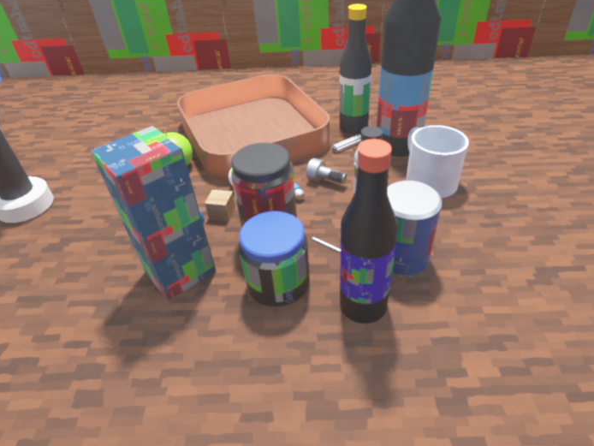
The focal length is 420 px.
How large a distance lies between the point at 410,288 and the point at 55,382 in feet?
1.414

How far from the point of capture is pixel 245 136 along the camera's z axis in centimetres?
84.7

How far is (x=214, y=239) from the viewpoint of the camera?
25.04 inches

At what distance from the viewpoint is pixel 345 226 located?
0.429 metres

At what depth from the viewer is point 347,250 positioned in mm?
441

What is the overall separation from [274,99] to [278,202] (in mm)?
488

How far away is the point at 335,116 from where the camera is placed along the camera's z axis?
0.894m

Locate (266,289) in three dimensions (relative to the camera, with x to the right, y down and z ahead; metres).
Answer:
(-0.036, 0.080, 0.510)

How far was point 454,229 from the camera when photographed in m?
0.619

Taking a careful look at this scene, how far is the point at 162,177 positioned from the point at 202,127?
45.6 centimetres

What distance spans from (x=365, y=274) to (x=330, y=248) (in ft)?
0.525

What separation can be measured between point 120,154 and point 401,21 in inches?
17.59

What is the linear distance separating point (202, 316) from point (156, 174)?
7.54 inches

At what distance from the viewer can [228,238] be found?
2.085 ft

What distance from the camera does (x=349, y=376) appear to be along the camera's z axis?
463 mm

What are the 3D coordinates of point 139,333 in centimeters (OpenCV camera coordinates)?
(-19.2, 13.4, 52.2)

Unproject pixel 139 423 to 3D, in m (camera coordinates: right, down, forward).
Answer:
(-0.160, 0.205, 0.442)

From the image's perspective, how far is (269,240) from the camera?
49.0cm
